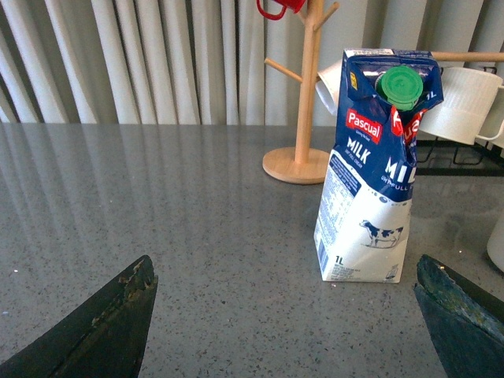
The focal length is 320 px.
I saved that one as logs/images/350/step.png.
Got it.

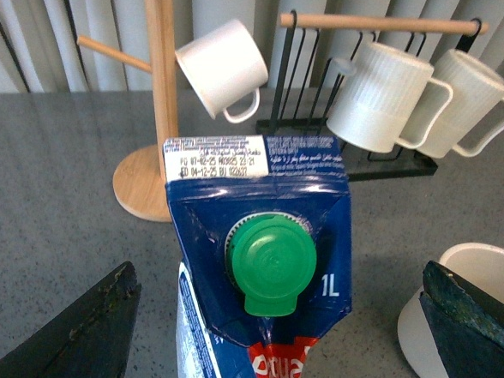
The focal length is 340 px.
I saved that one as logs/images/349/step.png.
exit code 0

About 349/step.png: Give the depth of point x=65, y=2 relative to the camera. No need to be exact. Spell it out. Forty-five centimetres.
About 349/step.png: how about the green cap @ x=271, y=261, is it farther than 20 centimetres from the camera No.
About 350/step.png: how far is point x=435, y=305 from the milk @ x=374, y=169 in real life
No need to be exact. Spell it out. Seventeen centimetres.
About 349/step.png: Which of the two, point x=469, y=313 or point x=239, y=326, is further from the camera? Point x=239, y=326.
